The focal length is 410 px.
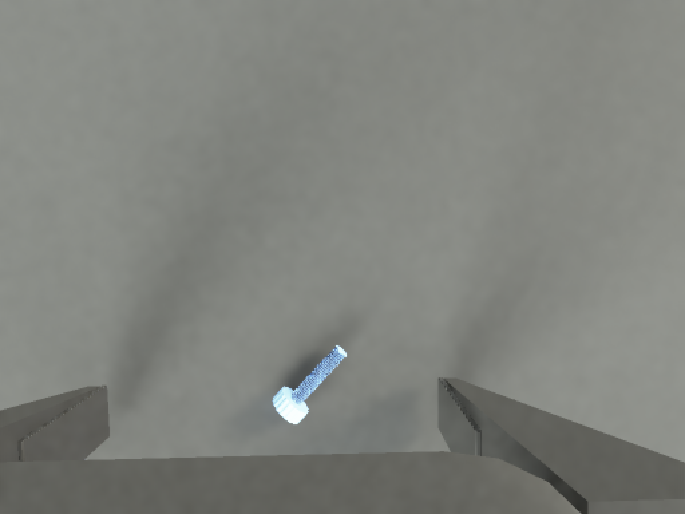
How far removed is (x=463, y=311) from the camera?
11.5 cm

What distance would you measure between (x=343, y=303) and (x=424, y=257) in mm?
26

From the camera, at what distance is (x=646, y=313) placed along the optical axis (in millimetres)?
116

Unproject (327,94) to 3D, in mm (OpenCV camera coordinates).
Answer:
(-4, -45, 112)

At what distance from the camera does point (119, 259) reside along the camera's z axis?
0.113 meters

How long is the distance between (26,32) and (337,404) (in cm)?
13.3

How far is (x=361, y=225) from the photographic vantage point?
114 mm

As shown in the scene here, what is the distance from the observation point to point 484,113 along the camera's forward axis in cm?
11.4

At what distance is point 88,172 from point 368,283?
0.083 meters

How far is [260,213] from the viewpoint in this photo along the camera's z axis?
113mm

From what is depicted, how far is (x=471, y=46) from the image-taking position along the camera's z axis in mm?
113

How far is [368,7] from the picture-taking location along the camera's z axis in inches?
4.41

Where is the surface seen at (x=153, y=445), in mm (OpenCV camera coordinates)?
(-54, 53, 115)

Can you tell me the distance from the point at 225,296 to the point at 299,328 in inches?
0.89
